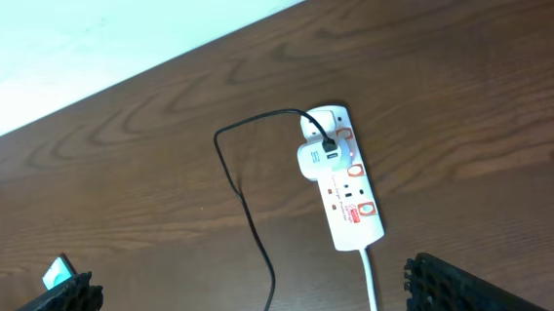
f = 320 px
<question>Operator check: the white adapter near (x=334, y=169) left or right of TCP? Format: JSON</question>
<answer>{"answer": "right"}</answer>
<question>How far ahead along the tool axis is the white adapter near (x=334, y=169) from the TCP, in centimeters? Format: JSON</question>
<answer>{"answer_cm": 30.6}</answer>
